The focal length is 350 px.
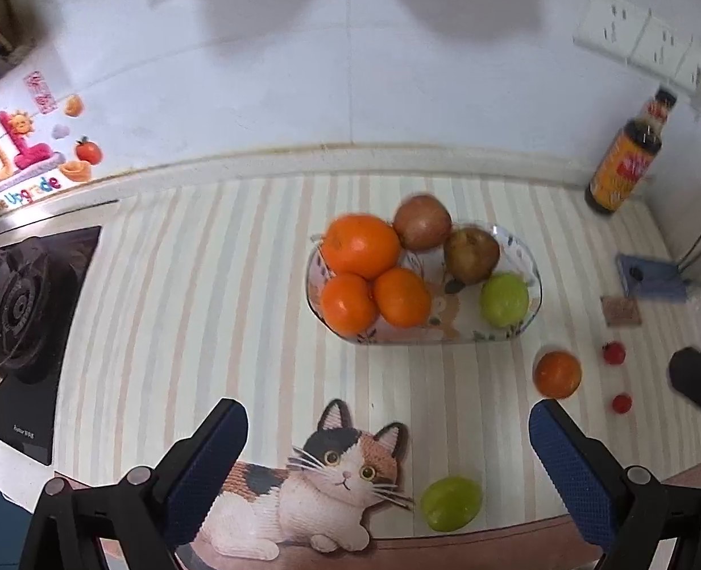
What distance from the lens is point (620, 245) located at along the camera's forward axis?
431mm

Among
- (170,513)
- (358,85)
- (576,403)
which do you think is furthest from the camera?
(358,85)

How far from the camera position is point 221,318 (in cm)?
40.6

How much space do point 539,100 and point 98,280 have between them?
692mm

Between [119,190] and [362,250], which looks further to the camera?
[119,190]

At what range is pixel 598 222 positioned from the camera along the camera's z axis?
17.77 inches

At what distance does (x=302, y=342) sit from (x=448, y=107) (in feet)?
1.142

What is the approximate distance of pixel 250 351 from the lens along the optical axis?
38.5 cm

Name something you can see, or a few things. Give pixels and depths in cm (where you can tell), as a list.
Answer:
- green fruit (505, 299): 33.9 cm
- gas stove (2, 312)
- patterned oval plate (530, 266): 38.9 cm

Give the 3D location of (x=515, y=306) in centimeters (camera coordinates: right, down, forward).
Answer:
(17.3, 2.2, 33.8)

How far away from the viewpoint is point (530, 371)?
355 mm

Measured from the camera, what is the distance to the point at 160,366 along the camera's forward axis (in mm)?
379

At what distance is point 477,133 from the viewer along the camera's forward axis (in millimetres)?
439

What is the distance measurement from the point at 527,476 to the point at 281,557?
0.276m

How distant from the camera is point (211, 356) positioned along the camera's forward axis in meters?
0.383

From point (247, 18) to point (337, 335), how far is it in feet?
1.214

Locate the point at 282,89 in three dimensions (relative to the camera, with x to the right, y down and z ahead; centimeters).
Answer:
(-9.1, -24.7, 38.6)

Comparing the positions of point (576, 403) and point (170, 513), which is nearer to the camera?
point (170, 513)
